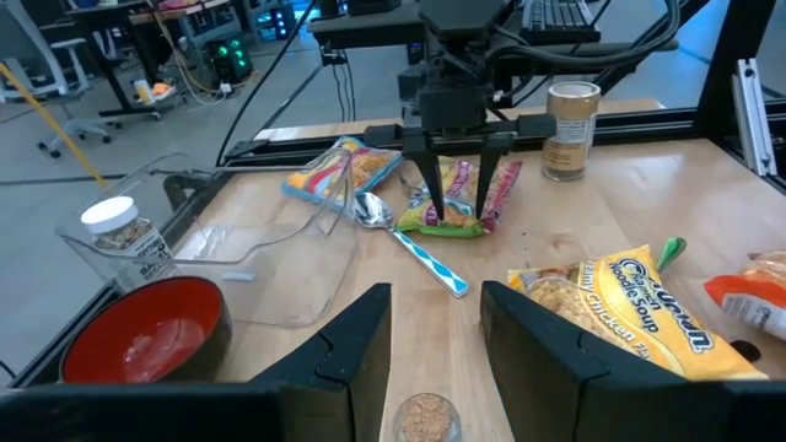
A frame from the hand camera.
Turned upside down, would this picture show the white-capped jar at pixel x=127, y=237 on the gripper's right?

yes

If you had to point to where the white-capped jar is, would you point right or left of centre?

left

